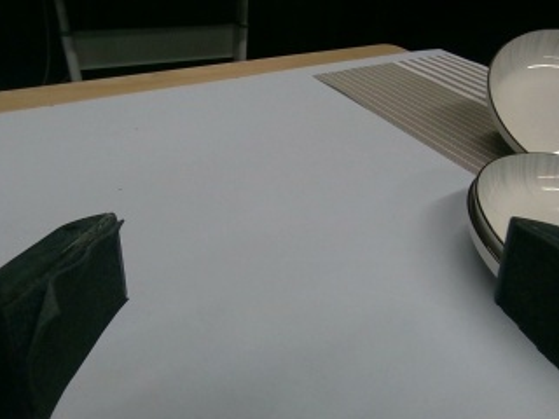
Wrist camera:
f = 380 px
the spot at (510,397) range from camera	18 cm
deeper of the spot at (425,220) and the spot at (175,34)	the spot at (175,34)
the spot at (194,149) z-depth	32 cm
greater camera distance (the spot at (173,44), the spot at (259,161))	the spot at (173,44)
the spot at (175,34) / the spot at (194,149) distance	146 cm
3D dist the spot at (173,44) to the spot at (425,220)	158 cm
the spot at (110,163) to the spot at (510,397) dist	29 cm
